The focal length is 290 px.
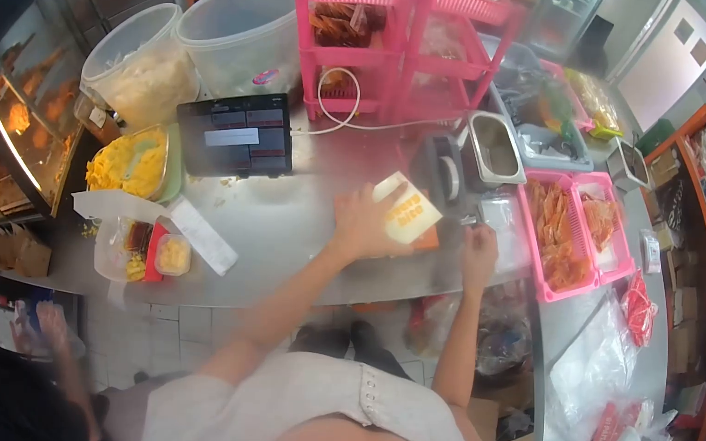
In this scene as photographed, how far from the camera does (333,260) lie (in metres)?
0.388

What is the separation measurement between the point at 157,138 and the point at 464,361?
0.795 m

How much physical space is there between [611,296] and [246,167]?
0.950 meters

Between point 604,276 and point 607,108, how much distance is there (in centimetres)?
63.7

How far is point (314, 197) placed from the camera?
58.3 centimetres

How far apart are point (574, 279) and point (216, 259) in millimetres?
741

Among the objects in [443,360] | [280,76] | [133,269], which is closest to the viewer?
[443,360]

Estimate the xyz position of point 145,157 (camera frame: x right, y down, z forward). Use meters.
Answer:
(-0.457, -0.136, 0.492)

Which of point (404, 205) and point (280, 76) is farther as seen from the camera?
point (280, 76)

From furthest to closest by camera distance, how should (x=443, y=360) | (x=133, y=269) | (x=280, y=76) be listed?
(x=280, y=76), (x=133, y=269), (x=443, y=360)

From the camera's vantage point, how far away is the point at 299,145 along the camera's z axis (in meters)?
0.617

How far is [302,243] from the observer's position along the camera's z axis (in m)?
0.559

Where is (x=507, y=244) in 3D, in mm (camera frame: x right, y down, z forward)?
(322, 51, 529)

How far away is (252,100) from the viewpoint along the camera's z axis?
0.484 m

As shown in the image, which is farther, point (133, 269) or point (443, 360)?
point (133, 269)

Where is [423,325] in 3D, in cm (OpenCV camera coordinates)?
(19.9, 30.0, 75.3)

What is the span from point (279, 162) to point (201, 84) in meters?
0.383

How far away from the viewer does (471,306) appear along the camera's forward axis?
0.407 metres

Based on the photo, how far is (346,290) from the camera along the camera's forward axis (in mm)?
570

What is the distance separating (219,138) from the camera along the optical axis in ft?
1.705

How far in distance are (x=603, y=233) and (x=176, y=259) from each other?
100.2cm

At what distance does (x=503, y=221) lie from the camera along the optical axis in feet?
1.763
